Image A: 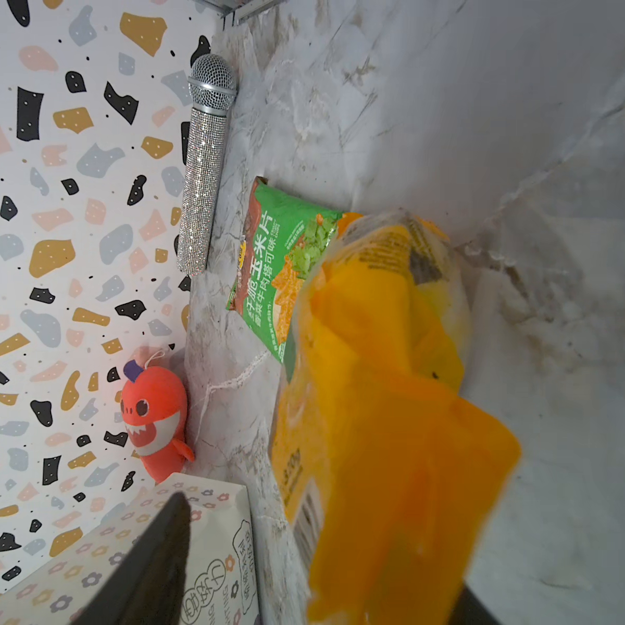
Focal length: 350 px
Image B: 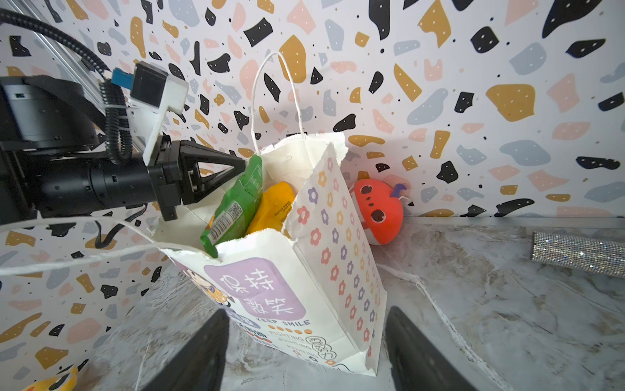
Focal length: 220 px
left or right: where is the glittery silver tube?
right
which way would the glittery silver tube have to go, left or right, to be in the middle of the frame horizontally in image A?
right
